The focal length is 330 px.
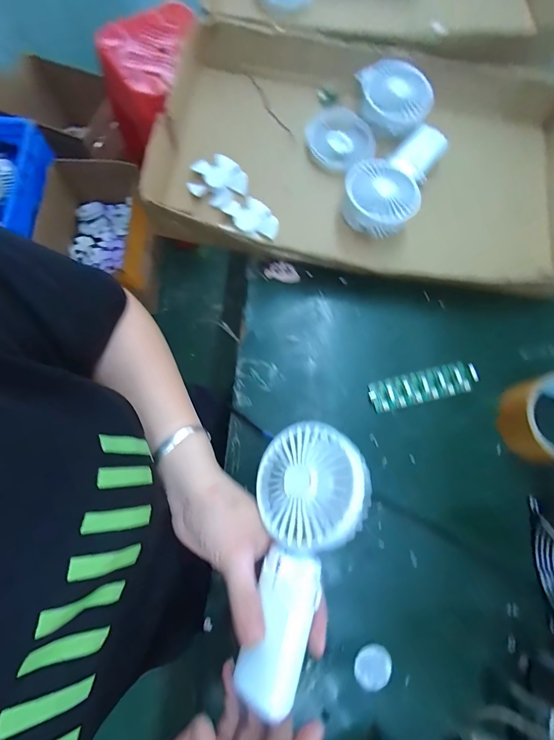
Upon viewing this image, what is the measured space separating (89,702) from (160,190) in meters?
0.474

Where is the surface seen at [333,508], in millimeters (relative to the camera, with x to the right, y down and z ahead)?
(39, 96, 230)

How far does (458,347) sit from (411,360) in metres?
0.061

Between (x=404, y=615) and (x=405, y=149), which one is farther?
(x=405, y=149)

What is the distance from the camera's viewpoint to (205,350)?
113.4cm

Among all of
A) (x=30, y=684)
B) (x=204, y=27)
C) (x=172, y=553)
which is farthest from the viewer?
(x=204, y=27)

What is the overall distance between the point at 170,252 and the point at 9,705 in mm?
1207

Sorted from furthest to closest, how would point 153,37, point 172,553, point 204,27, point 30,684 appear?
point 153,37
point 204,27
point 172,553
point 30,684

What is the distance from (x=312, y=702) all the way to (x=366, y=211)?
50.5cm

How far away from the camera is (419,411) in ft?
1.233

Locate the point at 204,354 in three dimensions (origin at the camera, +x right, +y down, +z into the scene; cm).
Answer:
(-24.8, -5.2, 112.9)

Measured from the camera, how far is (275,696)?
21.9 cm

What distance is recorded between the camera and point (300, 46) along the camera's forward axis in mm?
449

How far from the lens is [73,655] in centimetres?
20.2

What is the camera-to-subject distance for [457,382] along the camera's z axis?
0.376 meters

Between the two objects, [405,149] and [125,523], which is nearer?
[125,523]

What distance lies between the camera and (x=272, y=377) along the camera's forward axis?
1.259 feet

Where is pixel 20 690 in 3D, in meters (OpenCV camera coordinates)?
(-0.138, 0.172, 0.178)

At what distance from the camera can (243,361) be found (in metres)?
0.388

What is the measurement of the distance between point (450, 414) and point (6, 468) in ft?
1.294

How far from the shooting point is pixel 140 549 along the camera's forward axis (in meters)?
0.237

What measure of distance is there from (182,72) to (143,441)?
0.503m

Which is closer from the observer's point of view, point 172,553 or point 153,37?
point 172,553
